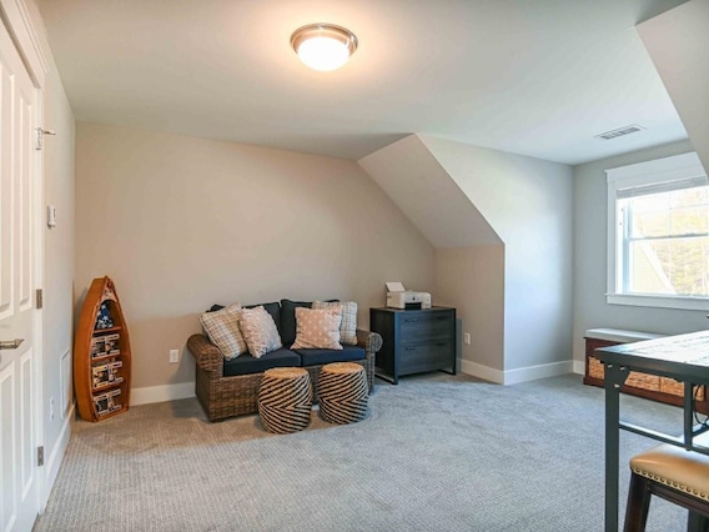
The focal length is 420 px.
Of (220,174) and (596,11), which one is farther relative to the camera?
(220,174)

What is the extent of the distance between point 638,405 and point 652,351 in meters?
2.68

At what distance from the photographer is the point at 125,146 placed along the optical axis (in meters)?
3.71

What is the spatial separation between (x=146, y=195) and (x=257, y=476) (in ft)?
8.70

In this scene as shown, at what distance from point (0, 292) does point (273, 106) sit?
2278 millimetres

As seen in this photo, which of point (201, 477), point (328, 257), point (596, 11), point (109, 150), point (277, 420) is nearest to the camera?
point (596, 11)

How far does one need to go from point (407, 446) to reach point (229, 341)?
1651 mm

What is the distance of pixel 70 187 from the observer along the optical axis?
3.20 meters

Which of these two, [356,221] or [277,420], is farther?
[356,221]

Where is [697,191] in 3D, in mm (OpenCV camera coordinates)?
(3206, -695, 3932)

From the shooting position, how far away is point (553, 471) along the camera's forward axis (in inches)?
97.8

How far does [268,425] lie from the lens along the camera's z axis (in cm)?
307

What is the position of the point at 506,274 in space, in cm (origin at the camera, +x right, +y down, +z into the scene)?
(160, 9, 443)

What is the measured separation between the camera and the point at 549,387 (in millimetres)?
4252

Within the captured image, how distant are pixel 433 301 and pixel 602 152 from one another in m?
2.48

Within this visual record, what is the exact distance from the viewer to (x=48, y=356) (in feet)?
7.28

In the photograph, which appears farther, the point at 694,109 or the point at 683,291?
the point at 683,291

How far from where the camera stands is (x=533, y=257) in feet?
15.2

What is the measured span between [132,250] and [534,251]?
4.06 m

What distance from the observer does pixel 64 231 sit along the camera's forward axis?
2.88 meters

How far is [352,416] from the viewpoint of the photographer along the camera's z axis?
10.6ft

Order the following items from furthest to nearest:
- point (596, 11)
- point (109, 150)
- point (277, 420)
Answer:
point (109, 150) → point (277, 420) → point (596, 11)

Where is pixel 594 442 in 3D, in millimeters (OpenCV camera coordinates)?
(1650, 1213, 2888)
